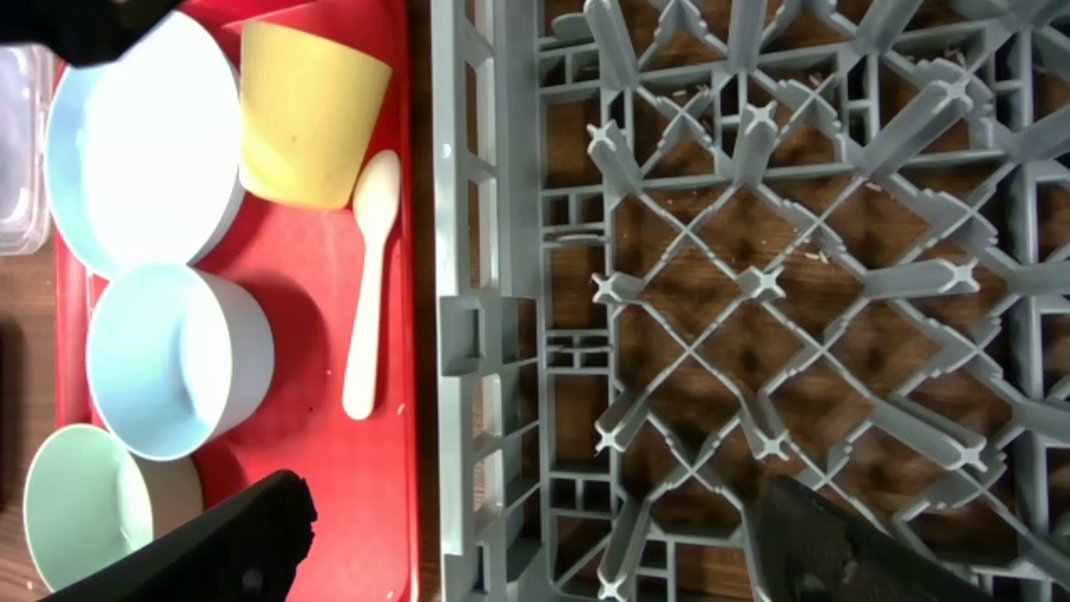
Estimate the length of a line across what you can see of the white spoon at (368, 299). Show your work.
True size: about 15.7 cm
Edge pixels: (360, 419), (379, 152)
Apparent size = sqrt((379 - 360)^2 + (419 - 152)^2) = 268 px
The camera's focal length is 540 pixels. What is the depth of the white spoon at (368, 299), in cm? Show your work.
Depth = focal length * true size / apparent size = 540 * 15.7 / 268 = 31.6 cm
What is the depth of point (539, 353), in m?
0.274
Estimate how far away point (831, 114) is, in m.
0.225
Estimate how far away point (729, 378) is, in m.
0.248
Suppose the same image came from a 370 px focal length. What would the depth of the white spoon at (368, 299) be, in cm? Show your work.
Depth = focal length * true size / apparent size = 370 * 15.7 / 268 = 21.7 cm
